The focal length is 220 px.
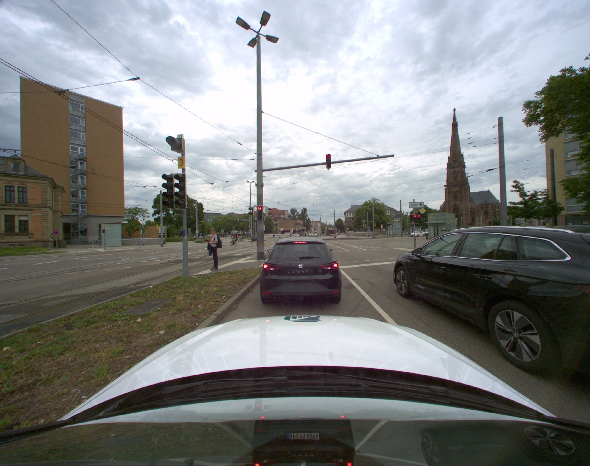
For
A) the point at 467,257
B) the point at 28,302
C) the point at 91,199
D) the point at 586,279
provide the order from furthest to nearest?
the point at 91,199
the point at 28,302
the point at 467,257
the point at 586,279

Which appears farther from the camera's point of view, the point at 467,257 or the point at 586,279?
the point at 467,257

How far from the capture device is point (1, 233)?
30621 mm

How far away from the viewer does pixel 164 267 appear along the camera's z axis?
37.9 ft

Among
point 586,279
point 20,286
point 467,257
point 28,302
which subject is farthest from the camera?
point 20,286

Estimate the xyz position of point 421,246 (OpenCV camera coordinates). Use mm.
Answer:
(2575, 298, 4631)

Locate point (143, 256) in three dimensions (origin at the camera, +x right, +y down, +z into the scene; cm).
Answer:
(-1341, 209, 1905)

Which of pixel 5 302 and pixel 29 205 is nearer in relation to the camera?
pixel 5 302

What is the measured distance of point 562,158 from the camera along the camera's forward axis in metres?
32.9

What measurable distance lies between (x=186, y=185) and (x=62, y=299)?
428 cm

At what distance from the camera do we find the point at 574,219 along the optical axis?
3220 centimetres

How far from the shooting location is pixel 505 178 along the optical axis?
56.8 ft

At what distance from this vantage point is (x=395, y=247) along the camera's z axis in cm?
2227

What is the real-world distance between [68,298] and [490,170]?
2583 cm

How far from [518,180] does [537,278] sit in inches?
1036

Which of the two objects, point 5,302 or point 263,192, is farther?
point 263,192

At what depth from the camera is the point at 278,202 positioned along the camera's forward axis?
28.2m

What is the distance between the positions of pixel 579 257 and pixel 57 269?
749 inches

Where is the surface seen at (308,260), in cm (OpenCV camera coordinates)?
(19, 55, 435)

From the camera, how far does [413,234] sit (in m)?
53.8

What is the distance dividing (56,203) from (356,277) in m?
55.1

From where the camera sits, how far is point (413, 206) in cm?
1976

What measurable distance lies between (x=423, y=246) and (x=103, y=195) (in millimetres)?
78031
